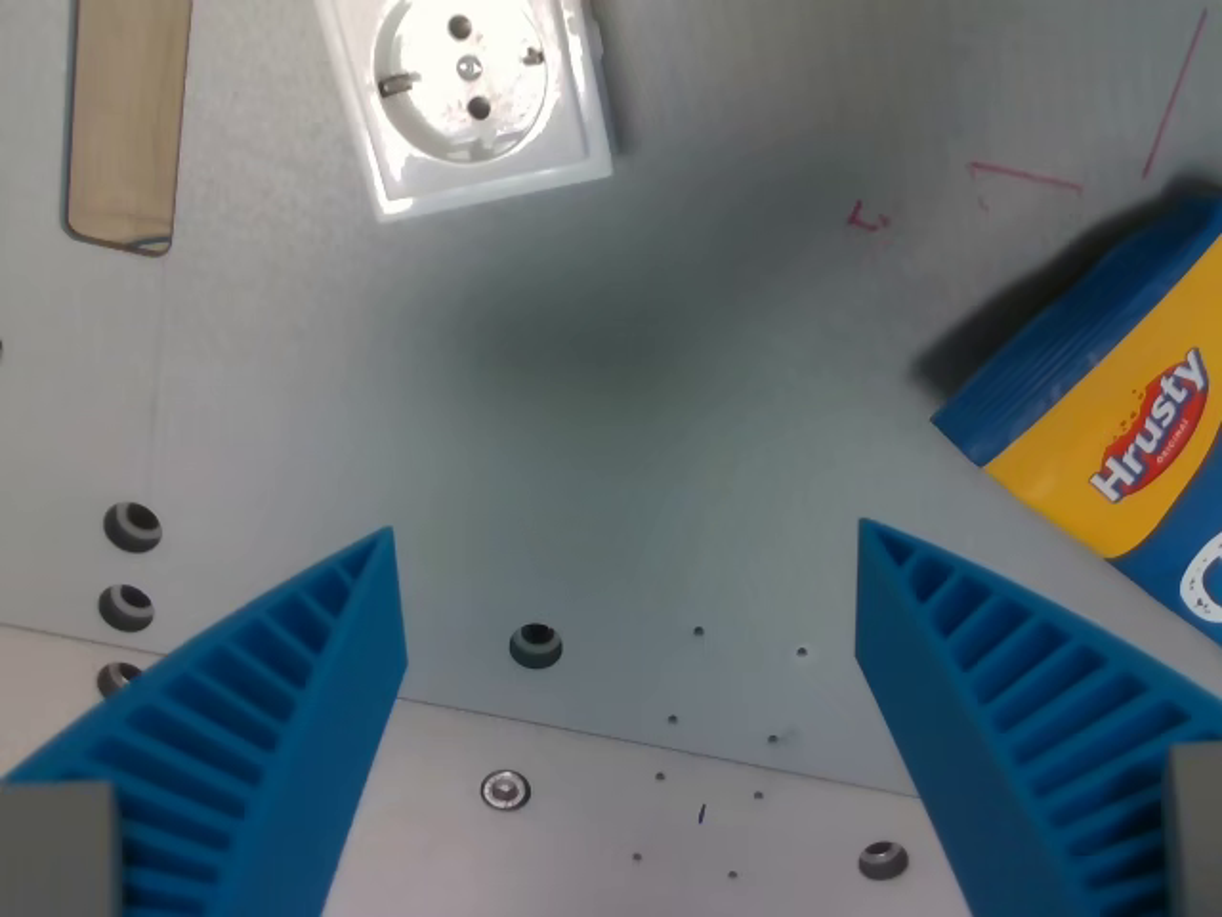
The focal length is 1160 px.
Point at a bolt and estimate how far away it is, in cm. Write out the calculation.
Position in the image: (505, 788)
Endpoints: (480, 790), (529, 790)
Size in the image = 529 - 480 = 49 px
Actual size ≈ 1.8 cm
Depth = focal length × actual size / size in the image = 1160 × 1.8 / 49 = 42.6 cm
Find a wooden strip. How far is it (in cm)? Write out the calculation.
Position in the image: (125, 117)
Endpoints: (67, 122), (180, 128)
Size in the image = √((180 - 67)² + (128 - 122)²) = 113 px
Actual size ≈ 3.1 cm
Depth = focal length × actual size / size in the image = 1160 × 3.1 / 113 = 31.8 cm
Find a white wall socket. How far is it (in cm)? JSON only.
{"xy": [474, 90], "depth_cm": 28.8}
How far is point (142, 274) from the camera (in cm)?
34.0
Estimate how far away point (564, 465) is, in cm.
36.5
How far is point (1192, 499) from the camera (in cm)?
33.5
